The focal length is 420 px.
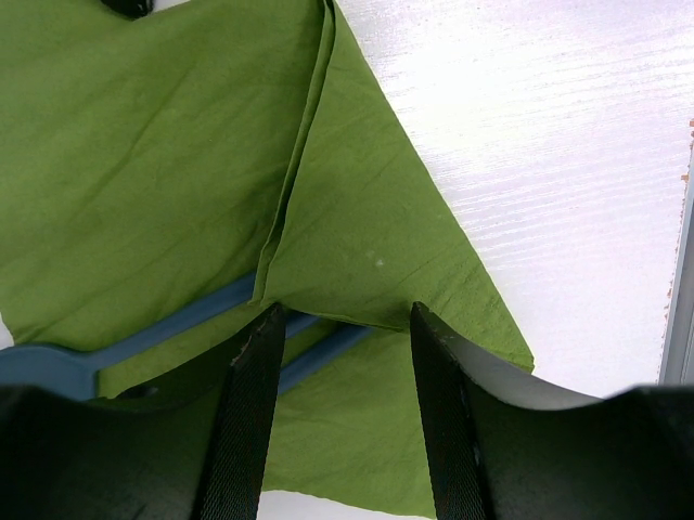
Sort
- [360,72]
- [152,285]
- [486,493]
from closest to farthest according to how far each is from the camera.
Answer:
[486,493]
[360,72]
[152,285]

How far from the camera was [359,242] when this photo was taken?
0.467 ft

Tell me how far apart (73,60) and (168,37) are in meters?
0.030

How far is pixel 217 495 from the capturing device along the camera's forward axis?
0.255 feet

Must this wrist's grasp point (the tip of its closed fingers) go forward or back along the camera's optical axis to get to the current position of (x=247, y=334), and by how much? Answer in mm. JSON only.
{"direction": "back", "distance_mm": 36}

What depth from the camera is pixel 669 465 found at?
0.033 metres

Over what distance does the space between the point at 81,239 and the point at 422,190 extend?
4.62 inches

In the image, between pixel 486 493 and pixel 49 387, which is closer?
pixel 486 493

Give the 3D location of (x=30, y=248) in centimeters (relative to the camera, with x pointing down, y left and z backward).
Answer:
(-0.4, 11.0, -14.4)

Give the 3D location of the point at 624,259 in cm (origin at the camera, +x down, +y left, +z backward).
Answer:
(0.0, -10.4, -15.7)

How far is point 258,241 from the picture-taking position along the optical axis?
0.479 feet

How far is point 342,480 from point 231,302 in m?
0.097

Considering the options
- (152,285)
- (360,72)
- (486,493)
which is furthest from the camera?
(152,285)

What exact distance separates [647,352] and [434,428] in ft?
0.394

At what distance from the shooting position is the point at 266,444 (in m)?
0.118

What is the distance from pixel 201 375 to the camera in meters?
0.086

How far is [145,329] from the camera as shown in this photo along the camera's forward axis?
0.500ft

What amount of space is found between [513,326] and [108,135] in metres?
0.156

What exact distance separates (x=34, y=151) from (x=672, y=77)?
206 mm

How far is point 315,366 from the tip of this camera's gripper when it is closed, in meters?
0.028

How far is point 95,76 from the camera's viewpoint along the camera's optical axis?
0.412 feet

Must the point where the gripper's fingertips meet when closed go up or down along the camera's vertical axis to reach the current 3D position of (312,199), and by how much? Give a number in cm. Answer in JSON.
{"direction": "up", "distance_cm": 3.8}

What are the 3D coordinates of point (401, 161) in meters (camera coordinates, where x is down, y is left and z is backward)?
(-0.032, -0.017, -0.137)

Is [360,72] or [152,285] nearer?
[360,72]

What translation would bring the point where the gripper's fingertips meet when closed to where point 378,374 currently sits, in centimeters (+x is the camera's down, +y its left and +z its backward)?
(2.7, -1.4, -1.6)

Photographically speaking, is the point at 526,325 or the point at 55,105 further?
the point at 526,325

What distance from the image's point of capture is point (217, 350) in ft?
0.333
